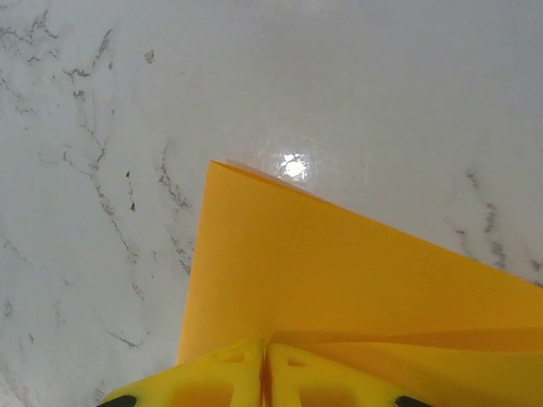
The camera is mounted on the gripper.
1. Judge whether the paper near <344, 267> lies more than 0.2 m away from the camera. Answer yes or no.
no
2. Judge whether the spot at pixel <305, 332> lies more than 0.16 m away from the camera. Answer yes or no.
no
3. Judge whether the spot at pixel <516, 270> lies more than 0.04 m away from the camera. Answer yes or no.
yes
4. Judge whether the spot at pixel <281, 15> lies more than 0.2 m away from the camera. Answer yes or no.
no
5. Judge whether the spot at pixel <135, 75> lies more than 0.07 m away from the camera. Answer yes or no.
yes
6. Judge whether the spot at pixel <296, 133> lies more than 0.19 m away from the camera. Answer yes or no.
no
